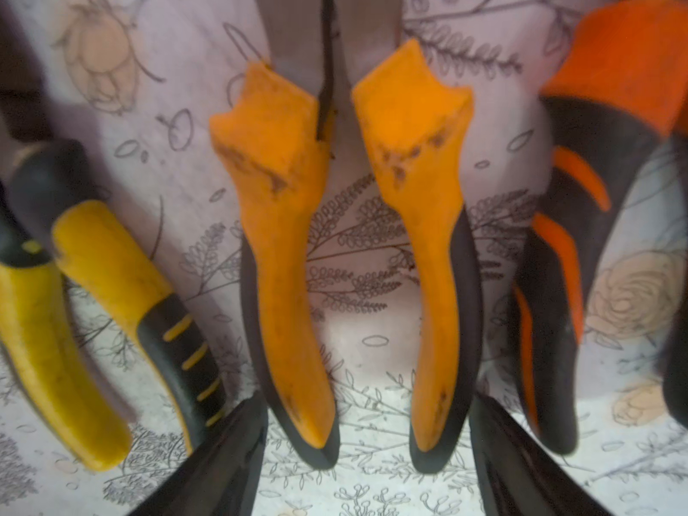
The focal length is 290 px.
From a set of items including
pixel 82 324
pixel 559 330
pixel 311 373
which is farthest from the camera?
pixel 82 324

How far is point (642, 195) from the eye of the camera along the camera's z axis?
0.066 metres

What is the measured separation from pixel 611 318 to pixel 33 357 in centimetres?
16.8

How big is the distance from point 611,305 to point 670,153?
39 mm

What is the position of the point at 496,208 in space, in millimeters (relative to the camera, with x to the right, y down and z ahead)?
(40, -12, 72)

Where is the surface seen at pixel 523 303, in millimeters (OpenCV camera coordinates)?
(42, 10, 64)

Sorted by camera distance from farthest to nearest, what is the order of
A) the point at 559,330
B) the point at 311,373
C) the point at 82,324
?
the point at 82,324, the point at 311,373, the point at 559,330

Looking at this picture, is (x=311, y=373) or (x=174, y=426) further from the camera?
(x=174, y=426)

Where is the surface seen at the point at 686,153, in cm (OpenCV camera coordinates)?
(7.8, -2.2, 6.0)

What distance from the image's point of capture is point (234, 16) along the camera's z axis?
62 millimetres

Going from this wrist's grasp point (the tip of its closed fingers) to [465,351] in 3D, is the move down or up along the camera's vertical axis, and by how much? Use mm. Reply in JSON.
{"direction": "up", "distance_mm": 29}

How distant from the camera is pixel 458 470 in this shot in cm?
11.0

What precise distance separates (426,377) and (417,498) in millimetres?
78

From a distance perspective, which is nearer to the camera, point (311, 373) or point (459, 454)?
point (311, 373)

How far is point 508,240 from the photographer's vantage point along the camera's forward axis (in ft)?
0.244

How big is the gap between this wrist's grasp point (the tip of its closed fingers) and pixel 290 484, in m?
0.057

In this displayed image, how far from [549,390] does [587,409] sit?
46 millimetres

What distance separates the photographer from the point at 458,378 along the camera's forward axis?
6.9 cm

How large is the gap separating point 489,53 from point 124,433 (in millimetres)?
158

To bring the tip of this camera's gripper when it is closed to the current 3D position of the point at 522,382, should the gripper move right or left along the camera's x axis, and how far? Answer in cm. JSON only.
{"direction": "right", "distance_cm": 3.8}

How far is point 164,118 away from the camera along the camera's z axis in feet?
0.235

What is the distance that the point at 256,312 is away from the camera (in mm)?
69

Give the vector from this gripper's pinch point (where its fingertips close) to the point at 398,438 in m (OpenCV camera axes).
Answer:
(0.013, 0.013, 0.012)

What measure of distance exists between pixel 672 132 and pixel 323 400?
106 millimetres

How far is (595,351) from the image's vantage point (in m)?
0.084

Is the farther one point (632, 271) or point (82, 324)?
point (82, 324)

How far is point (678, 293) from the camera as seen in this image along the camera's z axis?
0.074 metres
